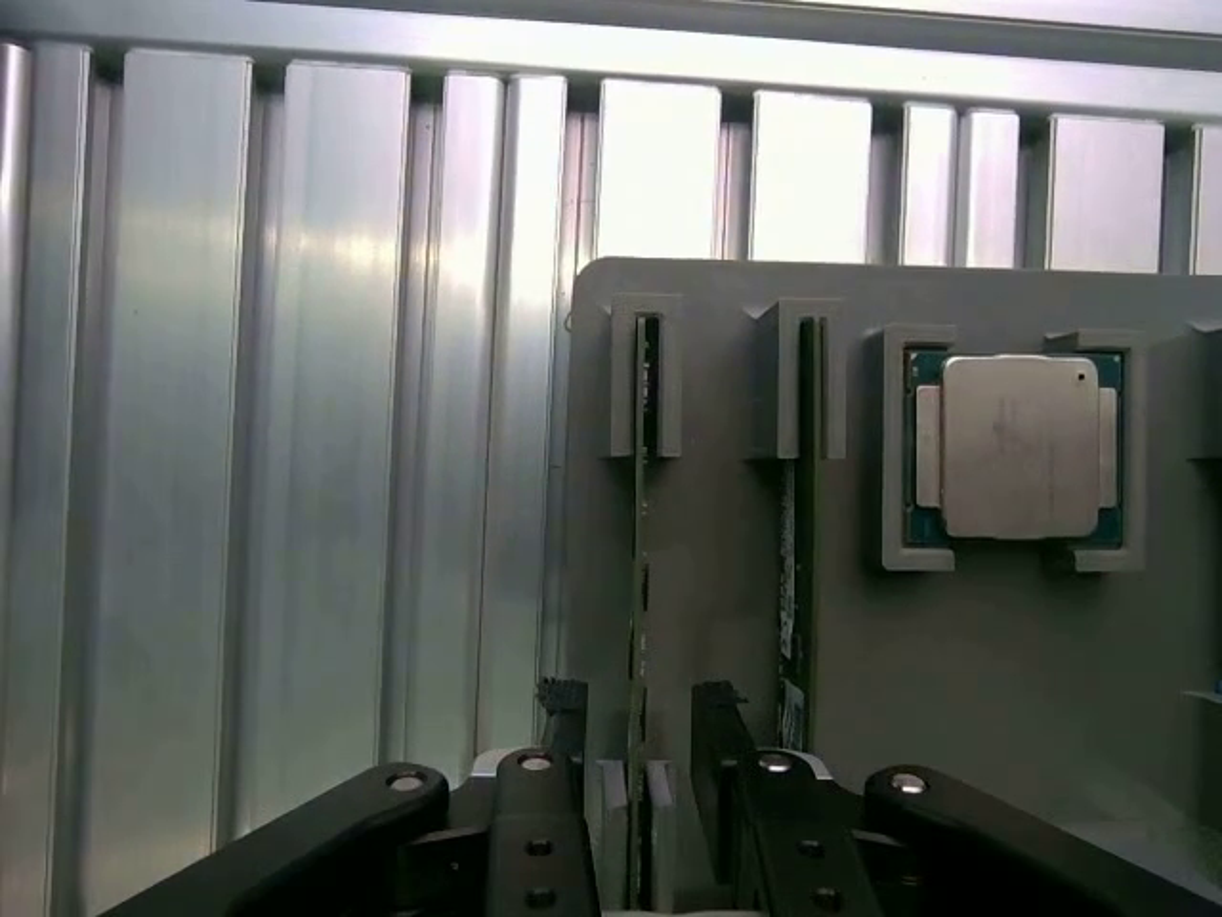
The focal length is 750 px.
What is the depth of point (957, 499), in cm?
17.4
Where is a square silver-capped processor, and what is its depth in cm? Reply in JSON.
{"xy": [1020, 415], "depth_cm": 17.4}
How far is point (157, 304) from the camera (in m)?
0.186
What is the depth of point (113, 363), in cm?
18.6
